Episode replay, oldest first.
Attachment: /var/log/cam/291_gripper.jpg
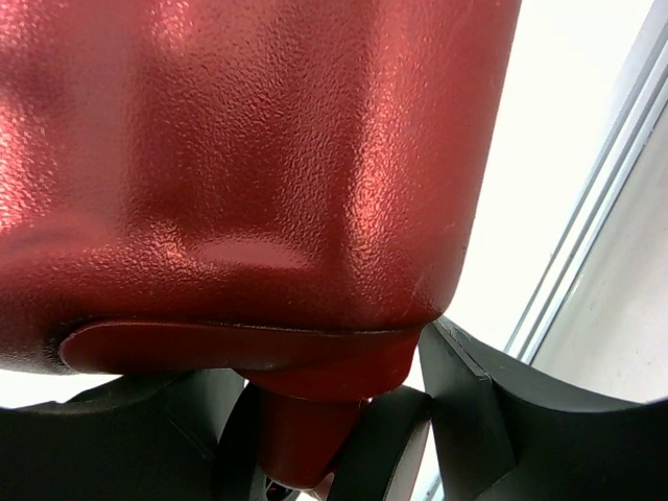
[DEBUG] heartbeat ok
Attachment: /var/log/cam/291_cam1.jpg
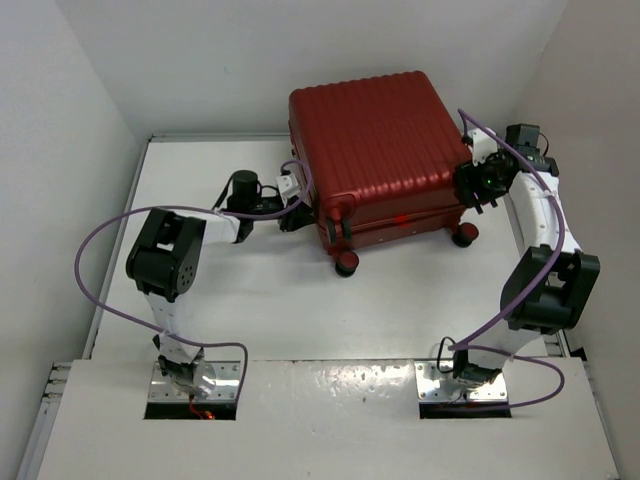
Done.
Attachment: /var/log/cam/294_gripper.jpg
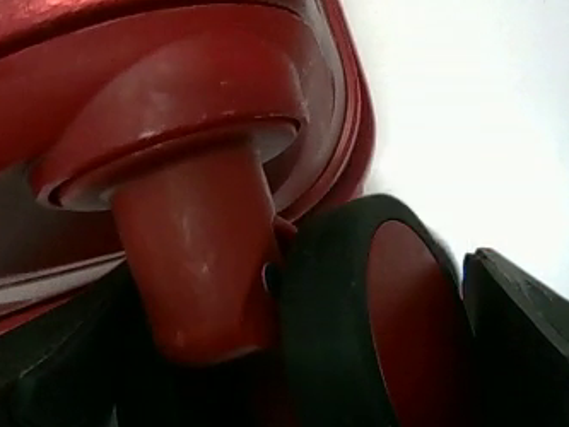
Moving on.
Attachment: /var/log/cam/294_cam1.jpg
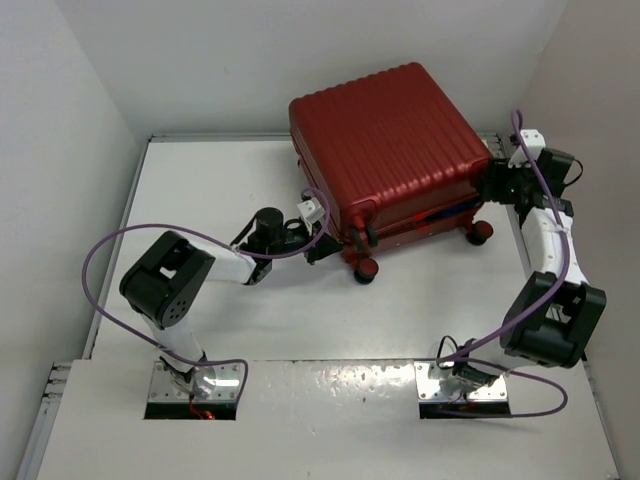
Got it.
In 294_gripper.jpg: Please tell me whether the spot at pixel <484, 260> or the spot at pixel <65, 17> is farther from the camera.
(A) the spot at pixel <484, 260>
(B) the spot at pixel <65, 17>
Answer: (A)
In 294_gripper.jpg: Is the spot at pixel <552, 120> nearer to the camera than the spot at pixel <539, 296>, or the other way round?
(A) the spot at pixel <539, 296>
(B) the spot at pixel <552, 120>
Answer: (A)
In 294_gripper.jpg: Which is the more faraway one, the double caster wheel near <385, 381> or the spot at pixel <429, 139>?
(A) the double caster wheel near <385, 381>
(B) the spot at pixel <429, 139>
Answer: (B)
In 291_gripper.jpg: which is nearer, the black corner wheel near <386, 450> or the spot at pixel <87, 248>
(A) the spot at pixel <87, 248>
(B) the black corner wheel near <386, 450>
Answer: (A)
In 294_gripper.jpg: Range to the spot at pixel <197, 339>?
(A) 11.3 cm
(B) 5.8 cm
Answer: (A)
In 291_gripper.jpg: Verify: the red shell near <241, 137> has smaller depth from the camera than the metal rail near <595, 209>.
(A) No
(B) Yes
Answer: (B)
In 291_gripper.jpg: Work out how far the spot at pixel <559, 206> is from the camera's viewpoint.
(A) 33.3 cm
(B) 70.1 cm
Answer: (A)
